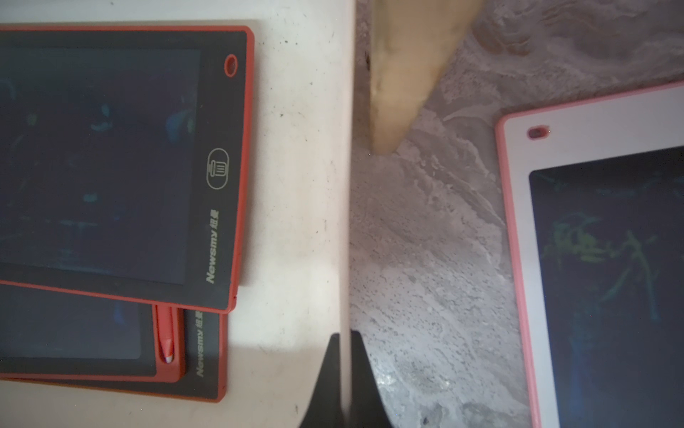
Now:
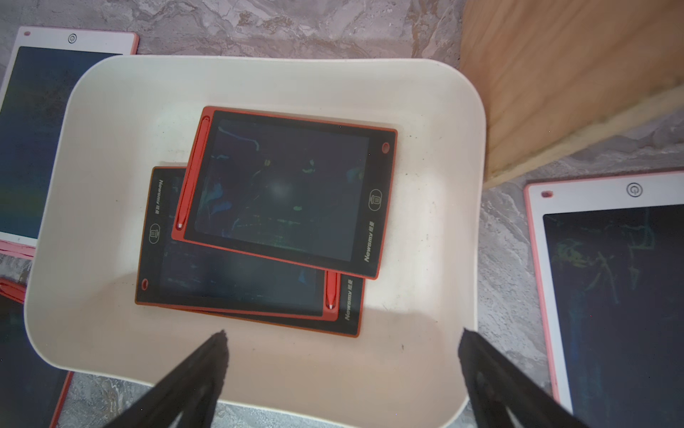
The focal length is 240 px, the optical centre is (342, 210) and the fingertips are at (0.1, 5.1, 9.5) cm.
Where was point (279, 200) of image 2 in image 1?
[59, 187]
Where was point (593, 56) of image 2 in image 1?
out of view
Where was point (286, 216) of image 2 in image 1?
[74, 213]
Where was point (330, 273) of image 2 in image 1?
[159, 305]
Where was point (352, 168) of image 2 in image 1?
[175, 112]
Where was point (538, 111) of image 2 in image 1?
out of view
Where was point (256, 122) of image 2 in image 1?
[4, 43]
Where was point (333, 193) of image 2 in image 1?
[147, 163]
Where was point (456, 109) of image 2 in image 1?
out of view
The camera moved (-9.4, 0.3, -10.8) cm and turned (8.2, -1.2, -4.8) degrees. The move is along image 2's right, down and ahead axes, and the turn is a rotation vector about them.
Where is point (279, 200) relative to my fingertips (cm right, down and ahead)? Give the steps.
Same point in image 1: (59, 187)
Lens distortion: small
Corrected for the turn = (59, 187) rotated by (-8.2, 1.2, 4.8) degrees = (75, 199)
Disparity in x = 75 - 279 = -204 px
Pixels from centre = 75 - 342 = -267 px
Depth = (focal length × move right - pixels from centre × move ahead) / disparity = (240 × (-9.4) - (-267) × (-10.8)) / (-204) = (-2256 - 2883.6) / (-204) = -5139.6 / (-204) = 25.2 cm
Right of the camera = (x - centre x) × depth / focal length = (279 - 342) × 25.2 / 240 = -6.6 cm
Down from the camera = (y - centre y) × depth / focal length = (200 - 210) × 25.2 / 240 = -1.1 cm
Offset = (right, down, depth) - fingertips = (-6.6, -1.1, 25.2) - (0.1, 5.1, 9.5) = (-6.7, -6.2, 15.7) cm
Between the fingers? no
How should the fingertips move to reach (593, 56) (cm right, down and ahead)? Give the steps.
Same point in image 1: out of view, so can't triangulate
Estimated depth ≈ 9.4 cm
Right of the camera ≈ 9.9 cm
Down from the camera ≈ -5.7 cm
Offset = (right, down, depth) - fingertips = (9.9, -5.7, 9.4) - (0.1, 5.1, 9.5) = (9.8, -10.8, -0.1) cm
Between the fingers? no
